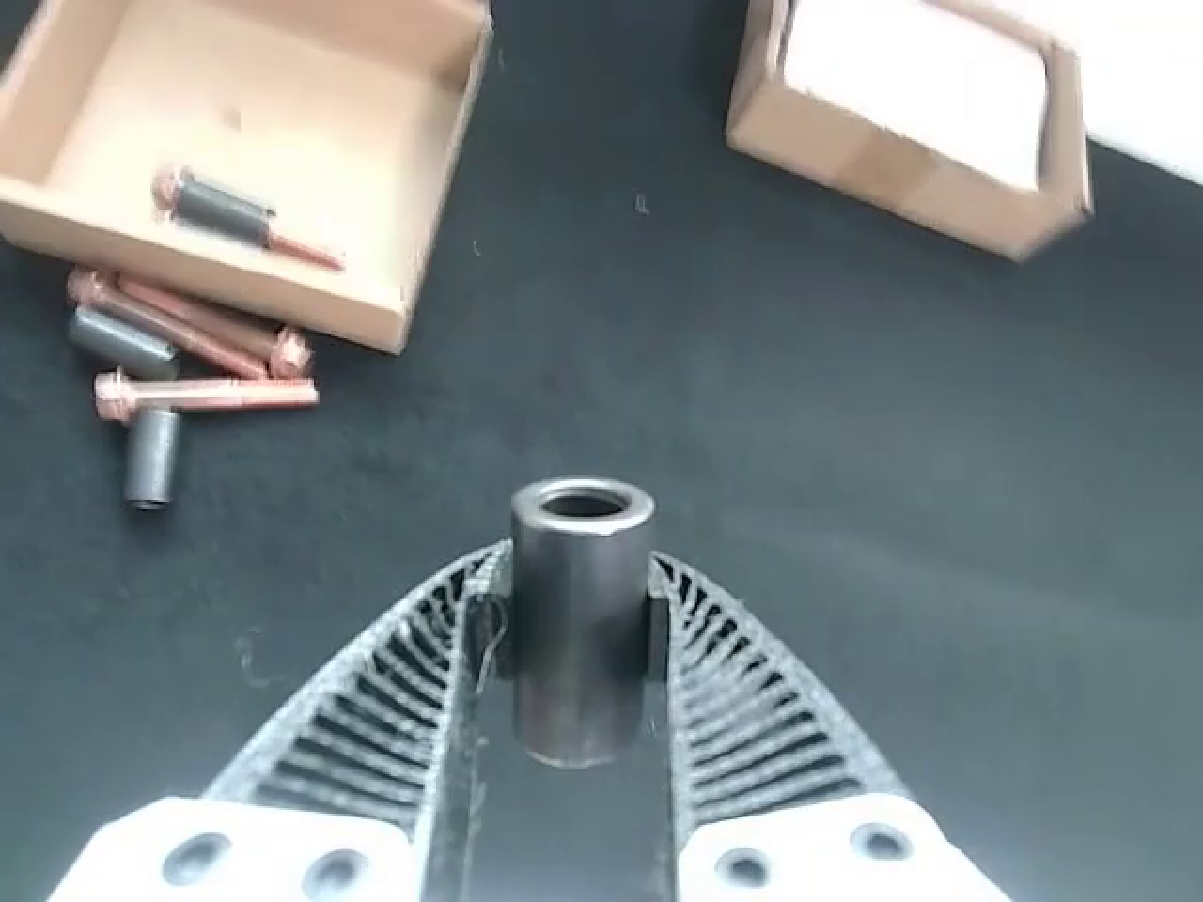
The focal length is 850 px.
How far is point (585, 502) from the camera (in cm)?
12.9
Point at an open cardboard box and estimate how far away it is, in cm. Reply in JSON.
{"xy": [405, 207], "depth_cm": 38.3}
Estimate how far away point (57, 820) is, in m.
0.277
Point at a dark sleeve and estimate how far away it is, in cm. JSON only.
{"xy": [581, 628], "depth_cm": 11.7}
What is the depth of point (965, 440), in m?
0.431
